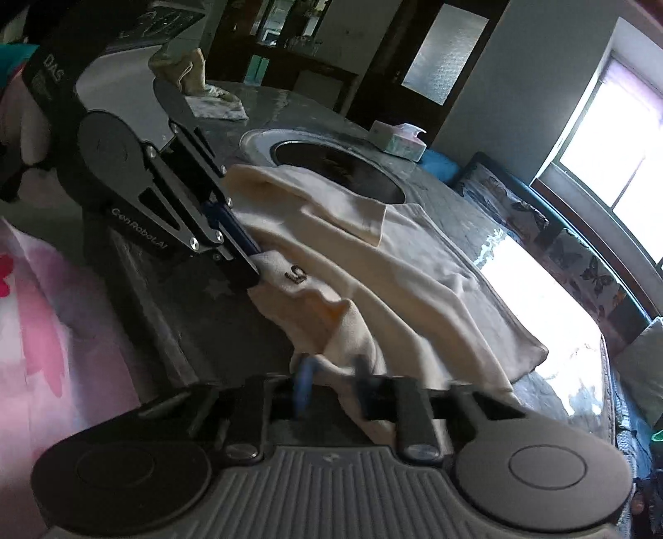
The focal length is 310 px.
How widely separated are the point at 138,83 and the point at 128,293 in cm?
13.7

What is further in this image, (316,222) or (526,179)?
(526,179)

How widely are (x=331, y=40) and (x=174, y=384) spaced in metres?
3.158

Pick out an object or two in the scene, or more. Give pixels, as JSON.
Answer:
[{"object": "pink cloth", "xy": [37, 332]}]

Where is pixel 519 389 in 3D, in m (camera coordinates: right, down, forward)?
(0.190, 0.101, 0.258)

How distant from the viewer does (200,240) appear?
5.58 inches

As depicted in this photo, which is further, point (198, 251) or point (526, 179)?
point (526, 179)

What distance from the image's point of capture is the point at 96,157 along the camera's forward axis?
0.084 metres

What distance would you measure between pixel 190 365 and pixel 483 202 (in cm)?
187.1

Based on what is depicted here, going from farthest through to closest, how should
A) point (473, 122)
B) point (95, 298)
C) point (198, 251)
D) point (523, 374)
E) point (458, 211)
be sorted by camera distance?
point (473, 122) → point (458, 211) → point (523, 374) → point (95, 298) → point (198, 251)

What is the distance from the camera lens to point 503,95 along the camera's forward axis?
5.140 feet

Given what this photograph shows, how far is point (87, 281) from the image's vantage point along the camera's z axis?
0.170m

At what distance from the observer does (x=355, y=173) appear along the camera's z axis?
499mm

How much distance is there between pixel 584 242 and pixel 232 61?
14.816 feet

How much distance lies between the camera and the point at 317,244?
238mm

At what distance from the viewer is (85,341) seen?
14.2cm

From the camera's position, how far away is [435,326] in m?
0.232

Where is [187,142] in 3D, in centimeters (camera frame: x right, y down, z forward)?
(-8.7, -8.9, 15.5)
